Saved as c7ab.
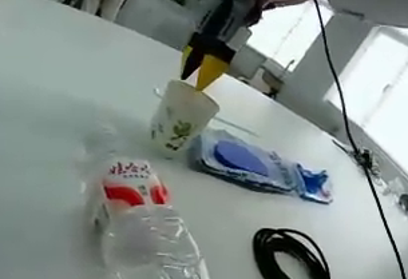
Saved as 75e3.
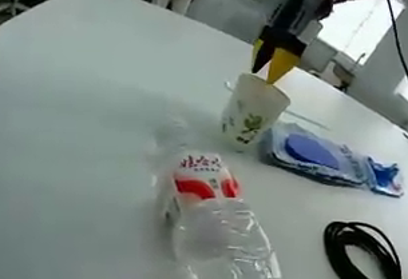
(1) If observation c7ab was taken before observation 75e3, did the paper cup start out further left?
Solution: yes
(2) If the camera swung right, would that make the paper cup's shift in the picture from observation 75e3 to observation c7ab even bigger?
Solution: yes
